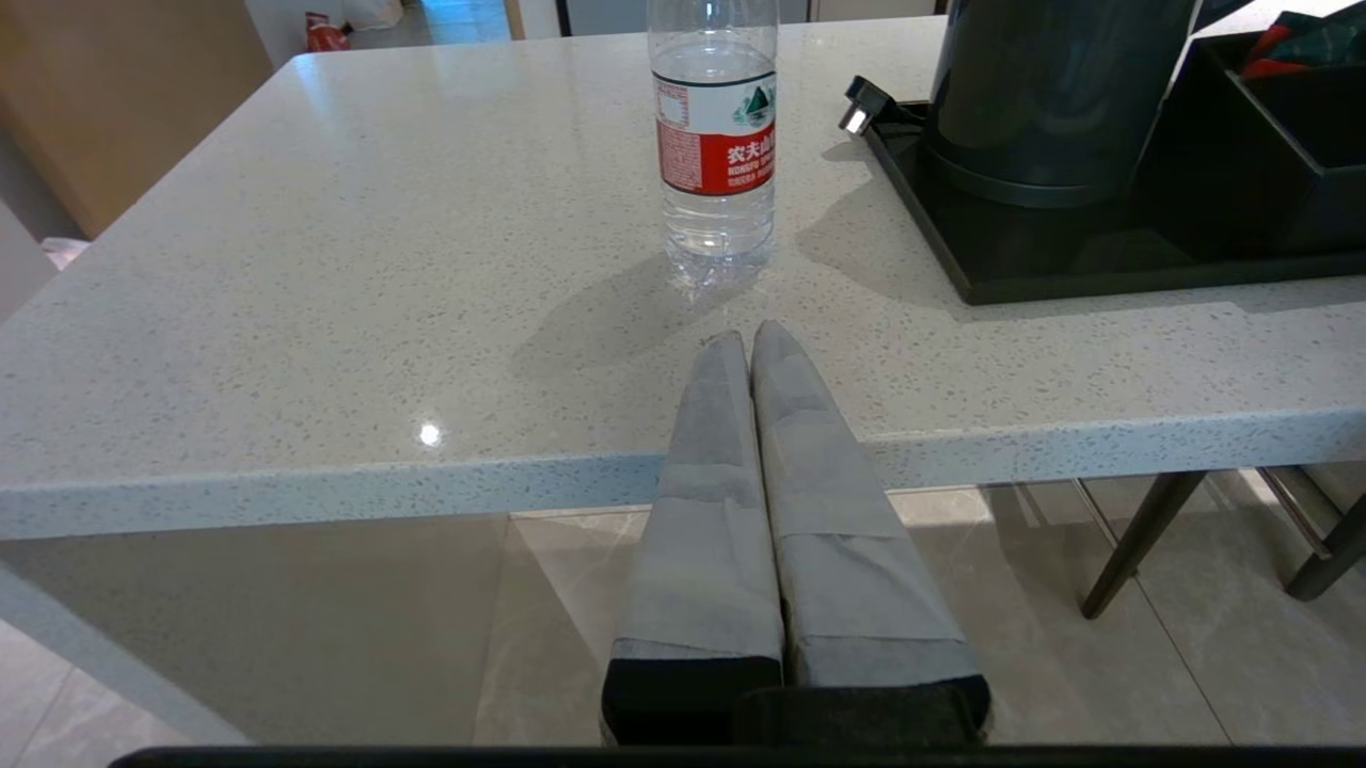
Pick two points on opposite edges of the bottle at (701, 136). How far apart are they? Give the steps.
True size ~ 5.9 cm
Edges: (658, 136), (775, 136)
Size in pixels = 775 - 658 = 117 px
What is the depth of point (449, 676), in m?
1.025
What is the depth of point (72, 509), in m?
0.334
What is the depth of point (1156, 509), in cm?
105.0
